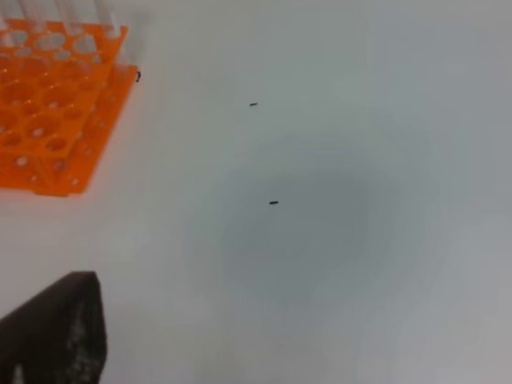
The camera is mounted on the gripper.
> What is the separation between the fingertips and the rack at (46,130)? Measure in centimetres.
about 39.5 centimeters
